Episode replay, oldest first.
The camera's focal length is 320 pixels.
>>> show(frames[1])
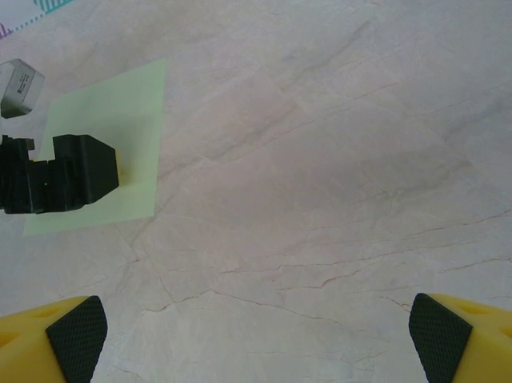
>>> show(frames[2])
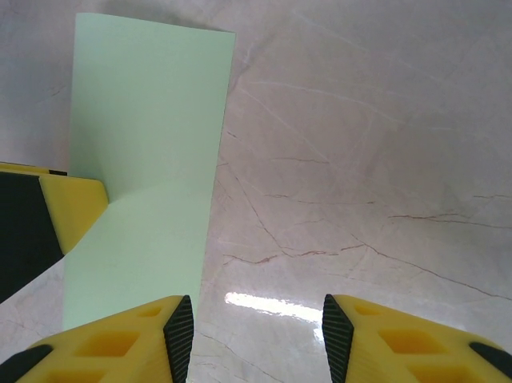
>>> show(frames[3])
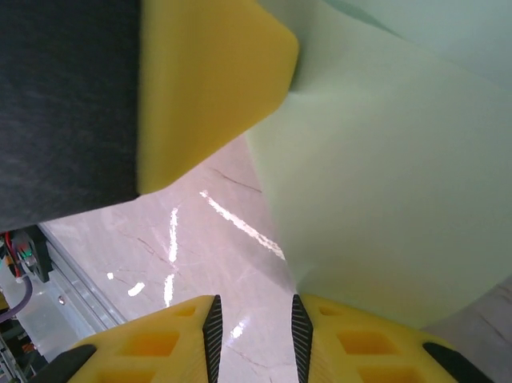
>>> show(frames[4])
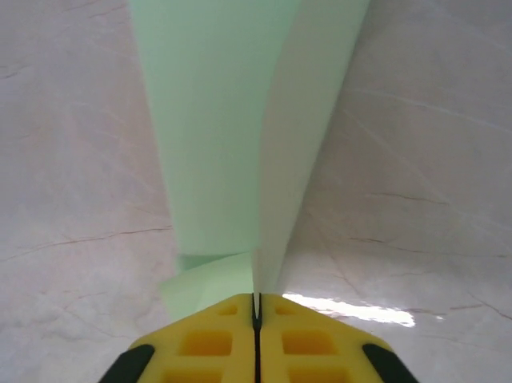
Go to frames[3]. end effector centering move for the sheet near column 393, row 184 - right by 1.1 in, up by 1.8 in
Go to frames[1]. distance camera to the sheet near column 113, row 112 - 14.5 in
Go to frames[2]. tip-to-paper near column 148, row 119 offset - left by 2.3 in, up by 1.3 in, forward by 4.0 in
